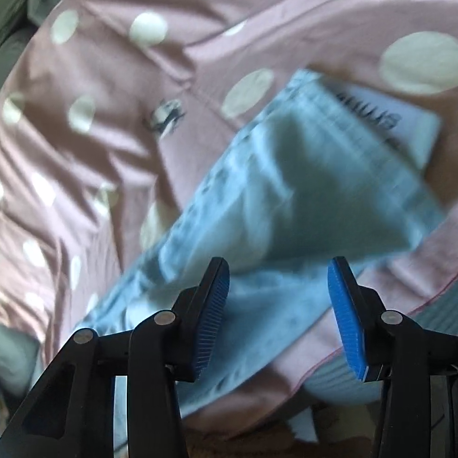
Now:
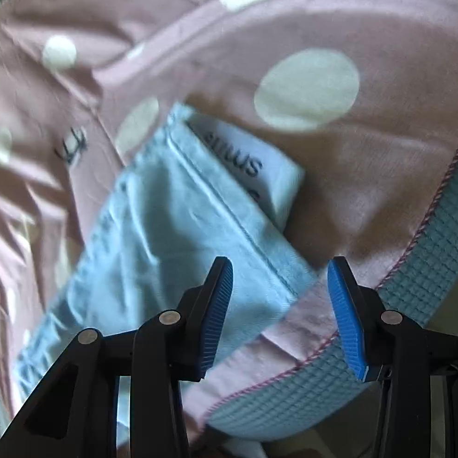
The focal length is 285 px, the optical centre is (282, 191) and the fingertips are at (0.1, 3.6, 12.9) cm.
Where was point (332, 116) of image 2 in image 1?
[452, 85]
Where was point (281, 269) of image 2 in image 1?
[416, 208]
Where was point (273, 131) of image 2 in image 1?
[403, 93]
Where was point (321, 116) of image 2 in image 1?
[442, 84]
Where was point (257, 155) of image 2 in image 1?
[394, 110]
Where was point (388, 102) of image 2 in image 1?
out of view
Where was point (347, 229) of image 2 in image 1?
out of view
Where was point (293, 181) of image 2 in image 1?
[434, 130]
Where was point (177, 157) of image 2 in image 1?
[308, 112]
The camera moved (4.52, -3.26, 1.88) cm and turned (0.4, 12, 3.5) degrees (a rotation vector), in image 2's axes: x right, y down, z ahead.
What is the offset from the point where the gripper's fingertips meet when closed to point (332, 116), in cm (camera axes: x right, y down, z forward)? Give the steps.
Same point in image 1: (452, 85)
Lens distortion: too large to triangulate
Depth by eye ≈ 15.6 cm
Right of the camera ≈ 2.9 cm
Down from the camera ≈ -4.3 cm
From the fingertips = (right, down, depth) − fingertips = (2.9, -4.3, 15.6) − (0.1, 3.6, 12.9) = (2.8, -7.9, 2.7) cm
Is that point where the fingertips would close? no
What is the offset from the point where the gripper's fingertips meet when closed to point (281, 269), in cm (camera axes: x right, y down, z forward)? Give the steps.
Same point in image 1: (416, 208)
Lens distortion: too large to triangulate
Depth by eye ≈ 13.5 cm
Right of the camera = (x − centre x) × depth ÷ focal length = (281 − 282) × 13.5 ÷ 285 = 0.0 cm
Down from the camera = (y − centre y) × depth ÷ focal length = (269 − 191) × 13.5 ÷ 285 = 3.7 cm
From the fingertips = (right, down, depth) − fingertips = (0.0, 3.7, 13.5) − (0.1, 3.6, 12.9) = (-0.1, 0.1, 0.6) cm
Is that point where the fingertips would close? maybe
